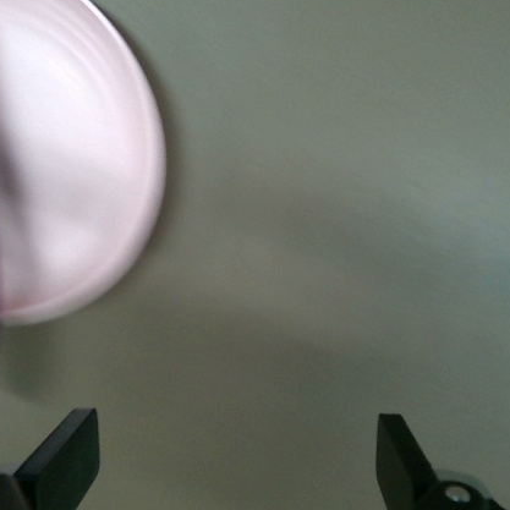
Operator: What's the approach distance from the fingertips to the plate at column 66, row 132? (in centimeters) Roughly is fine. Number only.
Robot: 12
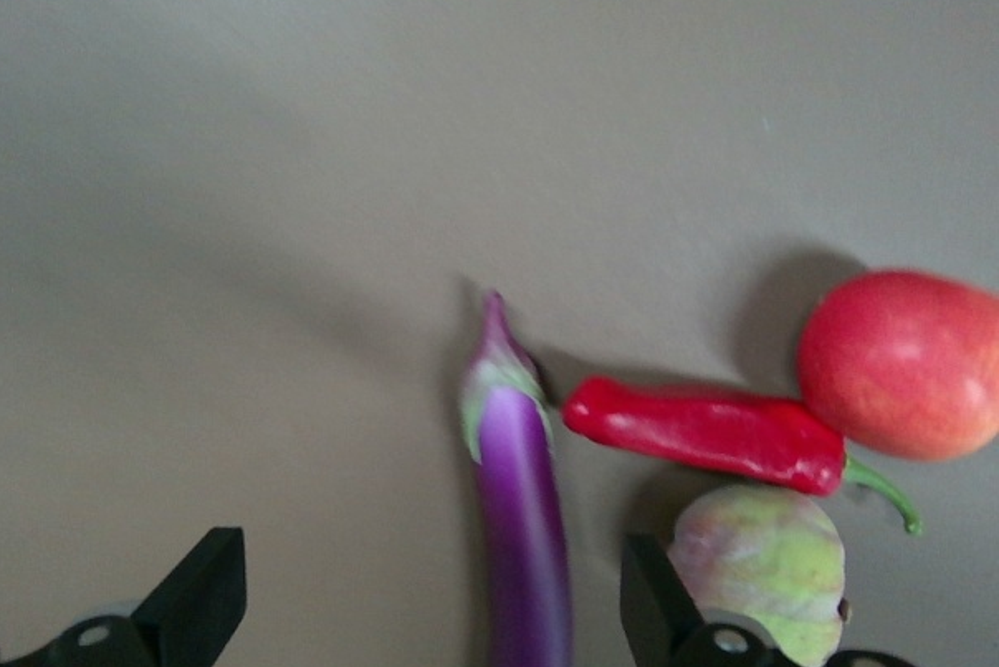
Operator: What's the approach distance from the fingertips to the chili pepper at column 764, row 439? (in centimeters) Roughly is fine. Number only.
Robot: 11
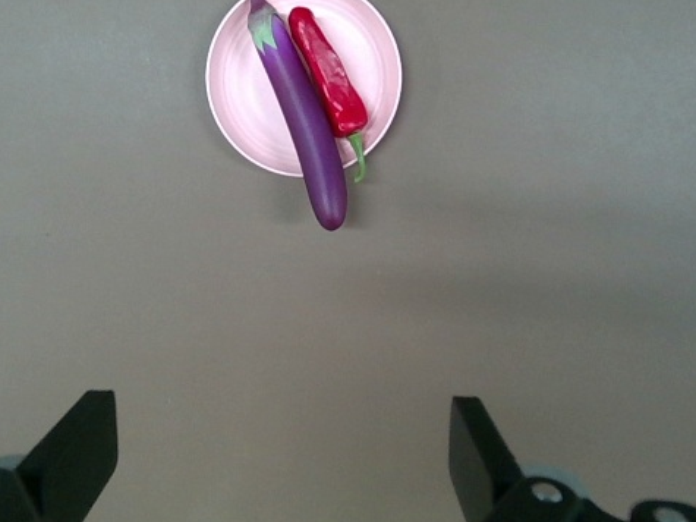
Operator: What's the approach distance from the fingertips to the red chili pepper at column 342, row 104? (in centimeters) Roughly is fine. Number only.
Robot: 40
